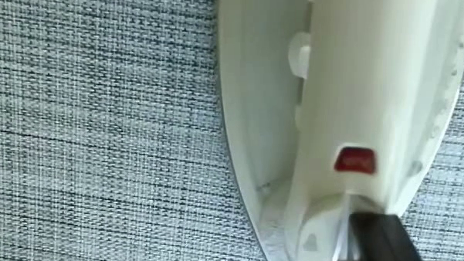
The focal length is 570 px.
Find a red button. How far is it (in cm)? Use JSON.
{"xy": [355, 160], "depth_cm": 16.8}
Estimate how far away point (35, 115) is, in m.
0.292
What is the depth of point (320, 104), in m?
0.166
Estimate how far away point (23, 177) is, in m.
0.304
